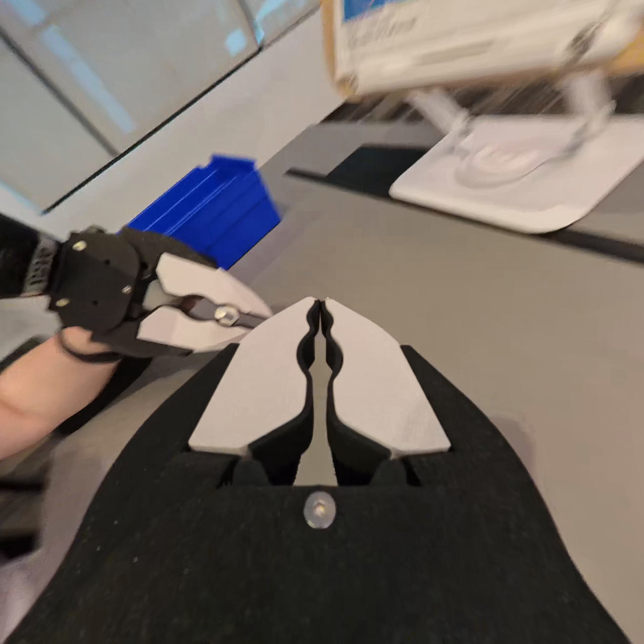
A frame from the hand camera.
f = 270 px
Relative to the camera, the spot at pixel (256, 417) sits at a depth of 69 millimeters.
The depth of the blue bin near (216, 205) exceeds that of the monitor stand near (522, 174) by 100 millimeters.
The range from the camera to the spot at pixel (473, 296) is 247 millimeters.
